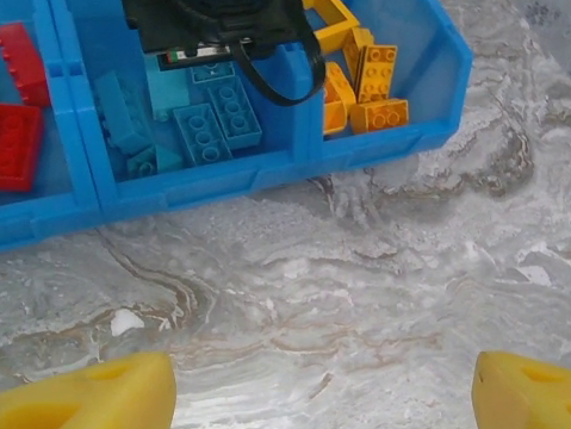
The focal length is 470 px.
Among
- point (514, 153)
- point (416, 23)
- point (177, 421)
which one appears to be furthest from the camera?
point (514, 153)

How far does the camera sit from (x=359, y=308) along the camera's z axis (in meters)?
0.380

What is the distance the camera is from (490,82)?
0.534 meters

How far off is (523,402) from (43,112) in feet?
1.342

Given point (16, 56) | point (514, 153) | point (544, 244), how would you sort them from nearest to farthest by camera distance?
point (16, 56)
point (544, 244)
point (514, 153)

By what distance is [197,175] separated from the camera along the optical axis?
0.337 m

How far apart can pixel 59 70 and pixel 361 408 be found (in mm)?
307

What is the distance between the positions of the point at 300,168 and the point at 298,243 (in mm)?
64

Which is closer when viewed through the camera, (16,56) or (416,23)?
(16,56)

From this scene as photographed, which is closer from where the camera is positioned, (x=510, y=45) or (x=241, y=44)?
(x=241, y=44)

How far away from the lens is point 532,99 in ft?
1.761

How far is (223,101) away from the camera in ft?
1.337

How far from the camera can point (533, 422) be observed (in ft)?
0.218

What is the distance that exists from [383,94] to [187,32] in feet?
0.822

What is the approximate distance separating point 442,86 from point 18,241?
1.157 feet

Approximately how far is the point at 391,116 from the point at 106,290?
11.40 inches

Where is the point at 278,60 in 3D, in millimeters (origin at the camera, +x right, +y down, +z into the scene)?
(-5, -113, 342)

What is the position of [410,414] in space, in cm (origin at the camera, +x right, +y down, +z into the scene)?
(9.5, 15.2, 35.2)

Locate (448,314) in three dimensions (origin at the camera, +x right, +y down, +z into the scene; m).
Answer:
(0.140, 0.085, 0.394)

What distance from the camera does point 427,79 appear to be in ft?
1.374

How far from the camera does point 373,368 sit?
361 mm

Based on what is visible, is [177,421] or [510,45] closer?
[177,421]

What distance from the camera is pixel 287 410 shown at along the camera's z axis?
0.336 metres
